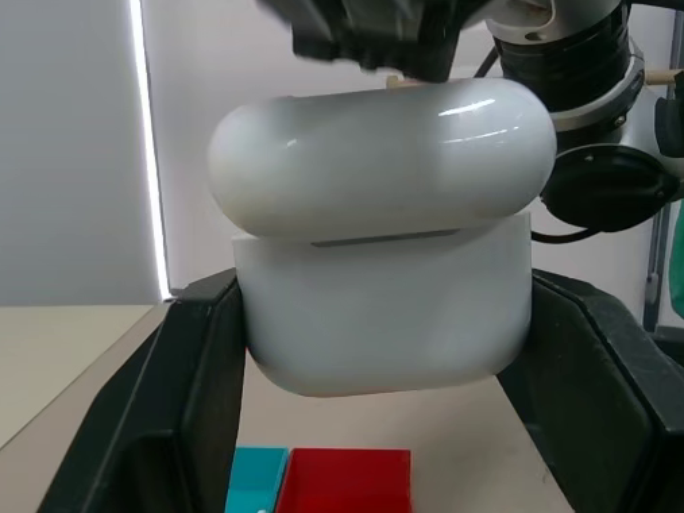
### is the white case @ (385, 257) further away than 60 millimeters from cam
Reply YES or NO.
YES.

### Which is nearer to us in this shot, the surface at (169, 392) or the surface at (288, 309)?
surface at (169, 392)

### Work out how far the surface at (292, 227) is from the white case @ (385, 257). Report lengths in mm. Digits only.
16

### I wonder if the surface at (549, 130) is further away from the camera than the surface at (603, 126). Reply YES or NO.
NO.

### What's farther from the viewpoint: the surface at (313, 145) or the surface at (53, 396)?
surface at (53, 396)

### What depth does the camera see the surface at (292, 227) at, in mm? Digits only.
78

### Now find how far the surface at (53, 396) is from the surface at (603, 126). Report lengths in mm. Digits only.
516

### How much is the distance from the surface at (169, 392) to the surface at (288, 309), in mm? Digits only.
27

